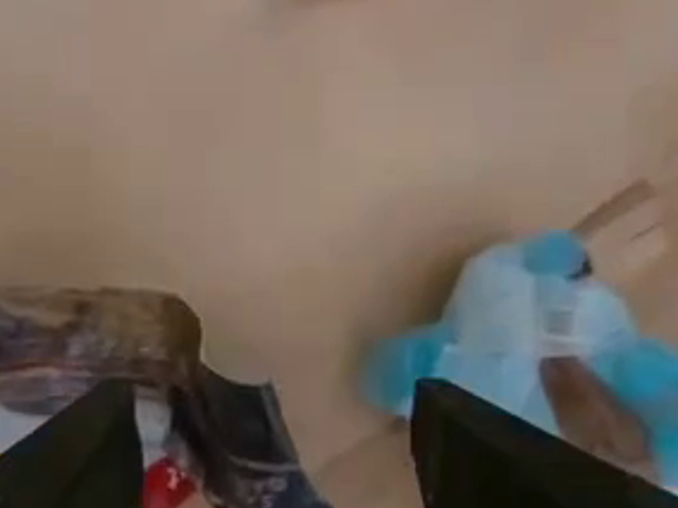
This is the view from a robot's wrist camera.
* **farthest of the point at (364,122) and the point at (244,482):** the point at (364,122)
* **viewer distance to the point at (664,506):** 2.9 inches
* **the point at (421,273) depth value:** 6.2 inches
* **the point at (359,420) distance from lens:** 6.2 inches
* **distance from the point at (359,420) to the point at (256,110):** 2.5 inches
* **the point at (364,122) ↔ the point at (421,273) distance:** 1.3 inches
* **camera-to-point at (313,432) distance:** 6.0 inches
